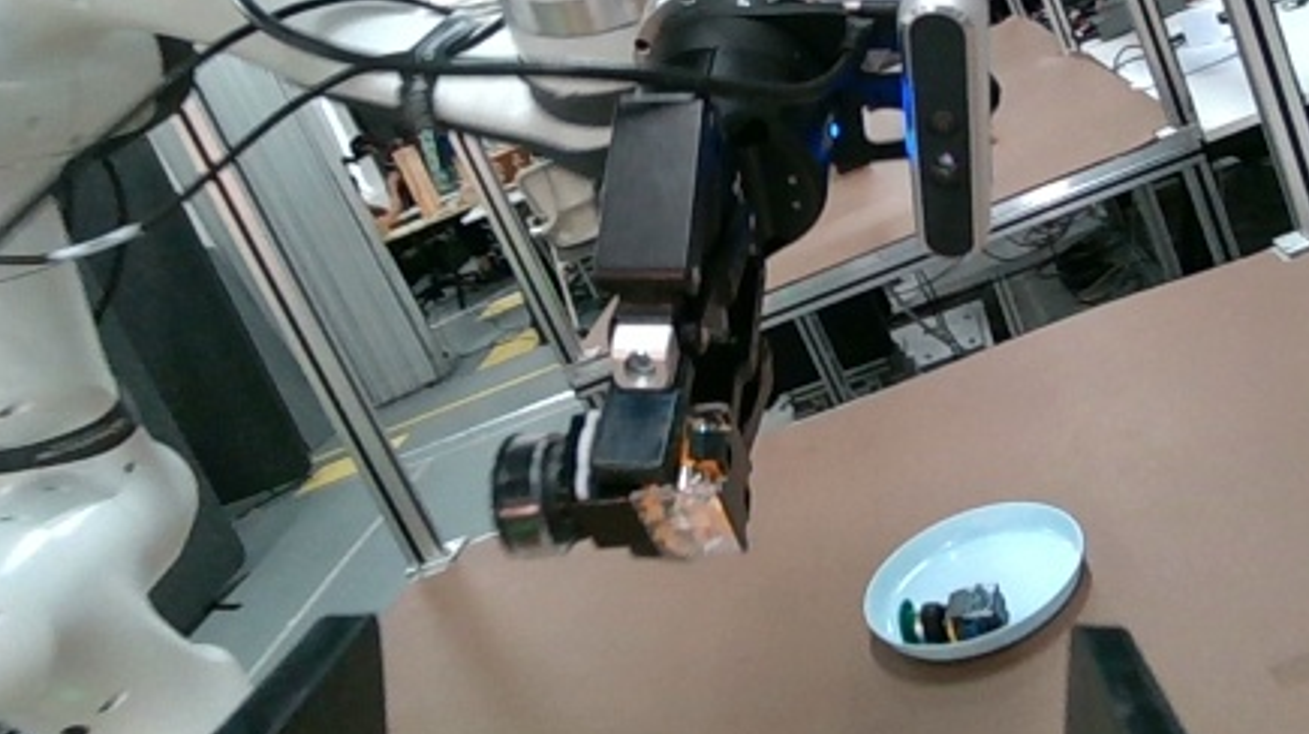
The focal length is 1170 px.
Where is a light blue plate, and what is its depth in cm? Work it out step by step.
Location: (1024, 548)
Edges: (876, 633), (1078, 532)
Size in the image = √((1078 - 876)² + (633 - 532)²) = 226 px
Actual size ≈ 17.8 cm
Distance = focal length × actual size / size in the image = 1170 × 17.8 / 226 = 92.2 cm
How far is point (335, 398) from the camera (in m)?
1.453
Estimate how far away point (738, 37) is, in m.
0.357
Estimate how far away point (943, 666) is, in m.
0.860
